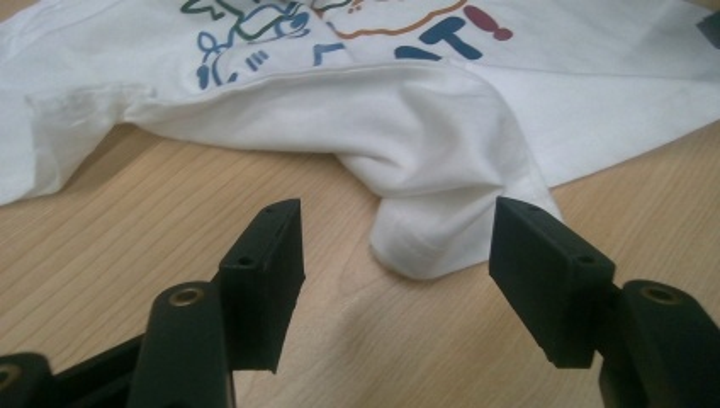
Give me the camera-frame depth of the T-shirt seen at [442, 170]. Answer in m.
0.160
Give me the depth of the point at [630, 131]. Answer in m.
0.174
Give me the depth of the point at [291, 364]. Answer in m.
0.143
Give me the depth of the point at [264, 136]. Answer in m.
0.190
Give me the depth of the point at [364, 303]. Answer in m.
0.151
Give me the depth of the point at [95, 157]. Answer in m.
0.198
